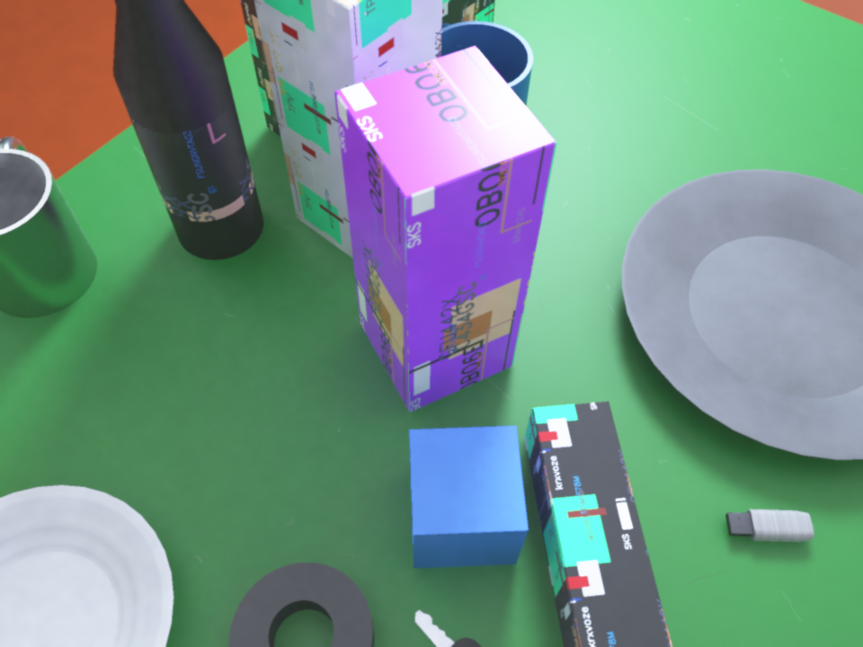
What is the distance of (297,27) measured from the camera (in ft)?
1.320

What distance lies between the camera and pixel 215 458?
17.99 inches

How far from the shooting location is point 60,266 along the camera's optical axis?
0.489 metres

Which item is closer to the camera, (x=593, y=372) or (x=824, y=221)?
(x=593, y=372)

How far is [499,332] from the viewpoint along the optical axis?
17.66 inches

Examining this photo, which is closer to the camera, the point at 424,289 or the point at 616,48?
the point at 424,289

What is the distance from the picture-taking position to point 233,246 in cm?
53.0

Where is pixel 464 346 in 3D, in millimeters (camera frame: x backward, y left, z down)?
(-441, -18, 13)

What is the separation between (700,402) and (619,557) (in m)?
0.117

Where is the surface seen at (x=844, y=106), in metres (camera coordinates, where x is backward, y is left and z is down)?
(-0.630, -0.330, -0.173)

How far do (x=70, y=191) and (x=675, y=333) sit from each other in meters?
0.432

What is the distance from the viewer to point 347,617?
15.40 inches

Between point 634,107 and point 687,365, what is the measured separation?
245mm

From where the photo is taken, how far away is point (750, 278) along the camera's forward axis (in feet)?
1.736

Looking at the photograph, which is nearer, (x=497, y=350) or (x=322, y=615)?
(x=322, y=615)

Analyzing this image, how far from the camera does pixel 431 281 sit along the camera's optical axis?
37.3cm

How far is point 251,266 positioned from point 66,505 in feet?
0.624
